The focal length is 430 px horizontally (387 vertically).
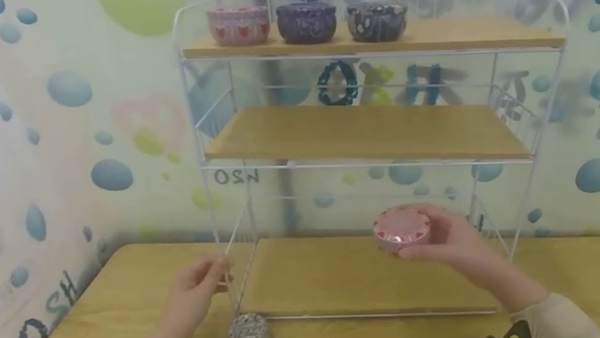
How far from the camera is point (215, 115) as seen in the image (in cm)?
66.1

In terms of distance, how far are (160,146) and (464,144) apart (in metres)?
0.495

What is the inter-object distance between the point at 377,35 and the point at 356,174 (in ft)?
1.280

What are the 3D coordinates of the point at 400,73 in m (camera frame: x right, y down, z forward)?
(0.156, -0.166, 0.650)

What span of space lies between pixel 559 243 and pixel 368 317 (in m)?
0.409

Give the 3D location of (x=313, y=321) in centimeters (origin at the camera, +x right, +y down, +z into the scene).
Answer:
(2.1, 25.0, 62.9)

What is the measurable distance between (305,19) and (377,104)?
29.3cm

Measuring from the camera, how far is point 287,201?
78.4 cm

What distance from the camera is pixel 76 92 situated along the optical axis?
2.282ft

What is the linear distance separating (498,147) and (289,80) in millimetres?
330

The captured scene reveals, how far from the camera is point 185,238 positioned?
832 mm

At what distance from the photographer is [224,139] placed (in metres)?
0.549

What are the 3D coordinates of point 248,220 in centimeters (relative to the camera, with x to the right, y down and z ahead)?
(-9.1, 10.3, 77.6)

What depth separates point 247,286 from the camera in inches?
27.22

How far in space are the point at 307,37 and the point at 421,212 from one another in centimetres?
23.9

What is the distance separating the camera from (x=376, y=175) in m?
0.760

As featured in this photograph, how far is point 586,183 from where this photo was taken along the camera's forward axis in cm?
69.8

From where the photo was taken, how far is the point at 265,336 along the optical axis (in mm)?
584
